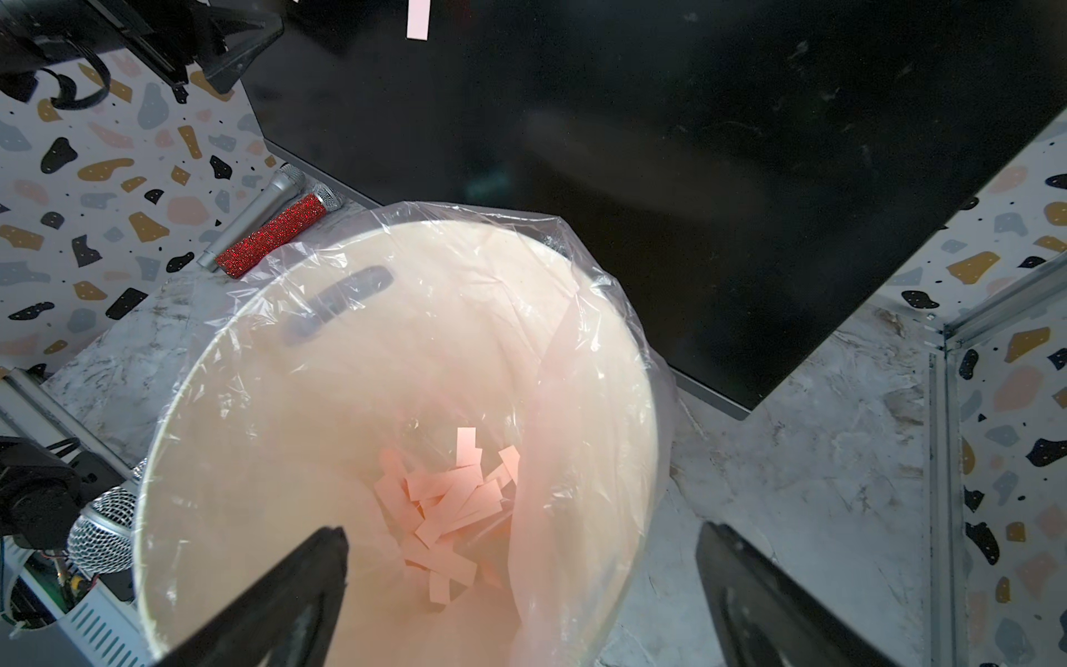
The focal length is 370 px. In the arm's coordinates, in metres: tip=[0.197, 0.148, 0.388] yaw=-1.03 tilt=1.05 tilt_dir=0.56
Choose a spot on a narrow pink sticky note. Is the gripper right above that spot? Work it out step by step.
Narrow pink sticky note: pixel (402, 510)
Going straight down, the gripper lands at: (534, 569)
Gap right in the image ~ -0.122 m
Gap up in the image ~ 0.049 m
Image right, in the arm's axes = (cos(yaw), sin(yaw)) = (cos(-1.03), sin(-1.03)) = (0.515, -0.857)
Image up, in the arm's axes = (-sin(yaw), cos(yaw)) = (0.857, 0.515)
Move = gap right * image right + gap up * image up = -0.122 * (0.515, -0.857) + 0.049 * (0.857, 0.515) = (-0.021, 0.130) m
Goal = tip + move = (0.197, 0.148) + (-0.021, 0.130) = (0.176, 0.278) m
Distance to move = sqrt((-0.021)**2 + 0.130**2) = 0.132 m
Lined up (within 0.02 m)? 0.132 >= 0.02, so no
